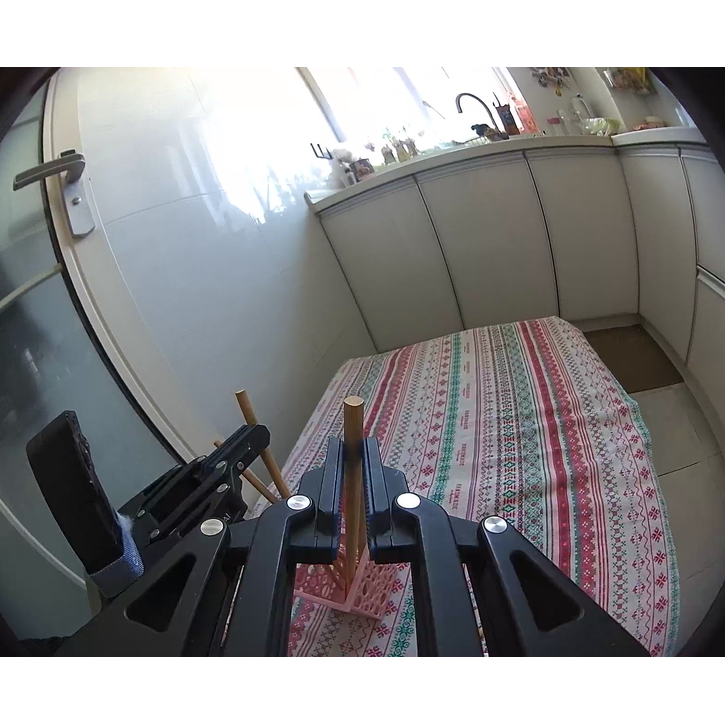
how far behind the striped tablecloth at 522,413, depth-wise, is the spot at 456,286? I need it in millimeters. The spot at 456,286 is 607 millimetres farther back.
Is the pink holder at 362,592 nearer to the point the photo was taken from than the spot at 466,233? yep
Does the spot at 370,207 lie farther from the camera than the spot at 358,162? nope
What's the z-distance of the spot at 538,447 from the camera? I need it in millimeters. The spot at 538,447 sits about 317 millimetres away.
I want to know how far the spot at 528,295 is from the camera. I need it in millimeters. Roughly 891 millimetres from the viewpoint.
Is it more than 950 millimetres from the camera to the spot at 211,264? nope
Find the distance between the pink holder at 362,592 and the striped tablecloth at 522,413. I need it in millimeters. Estimated: 331 millimetres.
